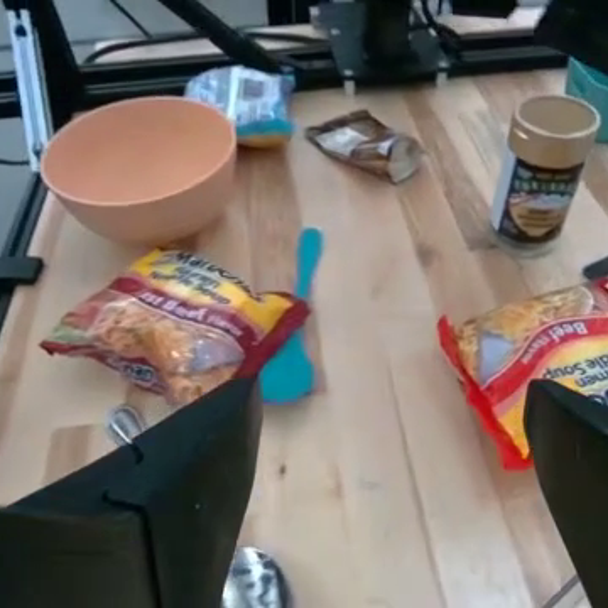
[request] distance from camera to the orange bowl located at (139, 159)? Reply in plain English.
[reply] The depth is 47.3 cm.
[request] How wide does the orange bowl located at (139, 159) measure? Reply in plain English.
[reply] I'd put it at 14.3 cm.
